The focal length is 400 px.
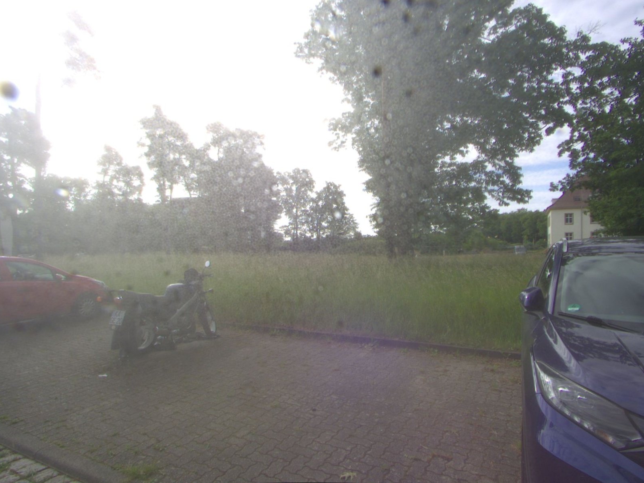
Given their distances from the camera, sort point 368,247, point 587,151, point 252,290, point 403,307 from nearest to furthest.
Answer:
point 403,307 < point 252,290 < point 587,151 < point 368,247

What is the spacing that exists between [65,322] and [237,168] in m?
48.2

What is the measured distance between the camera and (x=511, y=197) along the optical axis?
2712cm

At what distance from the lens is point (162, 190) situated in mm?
57048

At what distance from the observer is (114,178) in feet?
244

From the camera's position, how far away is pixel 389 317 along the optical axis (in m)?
6.64

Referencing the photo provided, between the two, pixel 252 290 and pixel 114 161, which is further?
pixel 114 161

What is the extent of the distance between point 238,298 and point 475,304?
14.9 feet

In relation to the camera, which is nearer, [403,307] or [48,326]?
[403,307]

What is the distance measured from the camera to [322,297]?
7.77 metres

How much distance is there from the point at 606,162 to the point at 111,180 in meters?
76.8

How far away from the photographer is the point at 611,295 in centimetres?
405

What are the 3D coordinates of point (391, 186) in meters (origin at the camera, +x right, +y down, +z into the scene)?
(4.42, -3.31, 25.37)

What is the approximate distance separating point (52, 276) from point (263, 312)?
15.6 feet

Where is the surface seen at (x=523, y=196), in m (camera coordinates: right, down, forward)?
(13.01, -2.80, 26.05)

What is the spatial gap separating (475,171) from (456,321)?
22.9 m

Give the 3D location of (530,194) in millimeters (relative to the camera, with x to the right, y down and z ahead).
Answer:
(13268, -2866, 25739)

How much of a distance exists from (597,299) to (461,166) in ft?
91.6

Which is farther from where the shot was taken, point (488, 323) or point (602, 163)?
point (602, 163)

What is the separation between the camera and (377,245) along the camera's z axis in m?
79.8

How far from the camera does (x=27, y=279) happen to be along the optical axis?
298 inches

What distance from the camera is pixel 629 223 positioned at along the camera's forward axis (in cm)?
3764

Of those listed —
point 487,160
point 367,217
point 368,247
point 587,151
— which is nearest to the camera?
point 487,160
